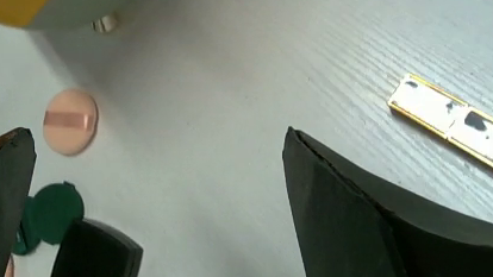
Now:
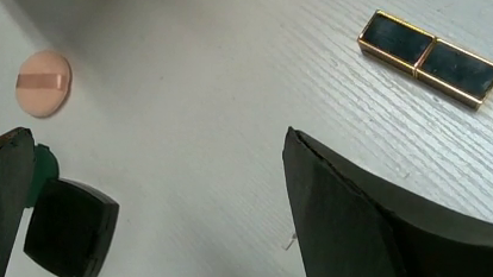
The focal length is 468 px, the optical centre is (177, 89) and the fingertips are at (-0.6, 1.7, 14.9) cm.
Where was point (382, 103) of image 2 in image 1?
[411, 166]
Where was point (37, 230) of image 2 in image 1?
[62, 270]
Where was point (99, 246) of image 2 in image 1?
out of view
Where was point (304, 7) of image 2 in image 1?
[332, 61]
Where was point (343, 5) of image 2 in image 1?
[373, 62]
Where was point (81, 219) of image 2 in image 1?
[105, 262]
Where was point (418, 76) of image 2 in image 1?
[449, 141]
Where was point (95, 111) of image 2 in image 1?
[121, 152]
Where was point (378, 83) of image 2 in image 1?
[407, 145]
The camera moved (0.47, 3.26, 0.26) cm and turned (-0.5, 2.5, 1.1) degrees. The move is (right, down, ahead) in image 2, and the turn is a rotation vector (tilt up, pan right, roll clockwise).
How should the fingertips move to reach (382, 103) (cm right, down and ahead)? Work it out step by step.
In image 1: (411, 166)
Lens distortion: small
Corrected for the turn = (411, 166) rotated by (0.5, -2.5, -1.1) degrees = (387, 156)
Disparity in y = 156 - 103 = 53 px
Pixels from centre = 156 - 89 = 67 px
Depth = (focal length × move down - pixels from centre × move ahead) / disparity = (468 × 3.26 - 67 × 0.26) / 53 = (1525.68 - 17.42) / 53 = 1508.26 / 53 = 28.5 cm
Right of the camera = (x - centre x) × depth / focal length = (382 - 177) × 28.5 / 468 = 12.5 cm
Down from the camera = (y - centre y) × depth / focal length = (103 - 89) × 28.5 / 468 = 0.9 cm
Offset = (right, down, depth) - fingertips = (12.5, 0.9, 28.5) - (-0.6, 1.7, 14.9) = (13.1, -0.8, 13.6) cm
Between the fingers? no
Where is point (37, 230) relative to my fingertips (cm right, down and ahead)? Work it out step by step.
In image 1: (62, 270)
Lens distortion: small
Corrected for the turn = (62, 270) rotated by (0.5, -2.5, -1.1) degrees = (44, 270)
Disparity in y = 270 - 230 = 40 px
Pixels from centre = 270 - 89 = 181 px
Depth = (focal length × move down - pixels from centre × move ahead) / disparity = (468 × 3.26 - 181 × 0.26) / 40 = (1525.68 - 47.06) / 40 = 1478.62 / 40 = 37.0 cm
Right of the camera = (x - centre x) × depth / focal length = (37 - 177) × 37.0 / 468 = -11.1 cm
Down from the camera = (y - centre y) × depth / focal length = (230 - 89) × 37.0 / 468 = 11.1 cm
Offset = (right, down, depth) - fingertips = (-11.1, 11.1, 37.0) - (-0.6, 1.7, 14.9) = (-10.5, 9.4, 22.1) cm
Between the fingers? no
